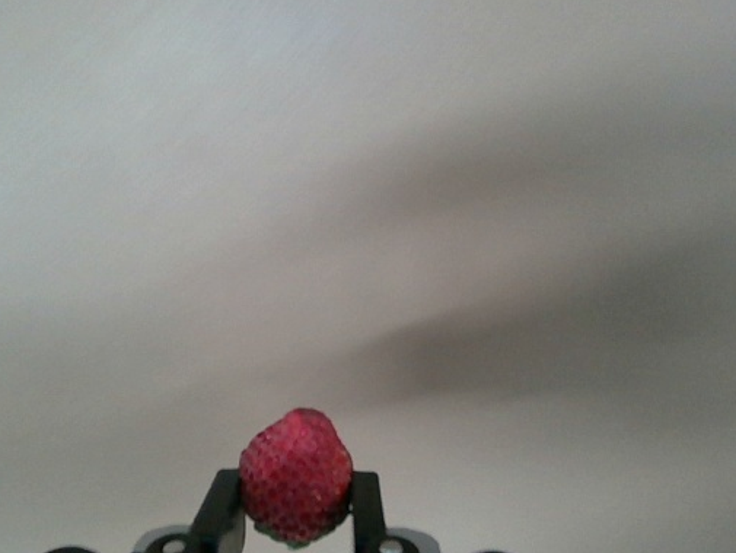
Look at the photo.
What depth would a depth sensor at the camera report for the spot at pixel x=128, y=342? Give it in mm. 253
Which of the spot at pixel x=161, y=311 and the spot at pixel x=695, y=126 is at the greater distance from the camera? spot at pixel x=161, y=311
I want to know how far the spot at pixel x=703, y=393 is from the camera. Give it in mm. 241
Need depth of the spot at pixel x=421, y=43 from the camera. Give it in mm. 211
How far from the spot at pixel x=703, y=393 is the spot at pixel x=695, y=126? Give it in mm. 110
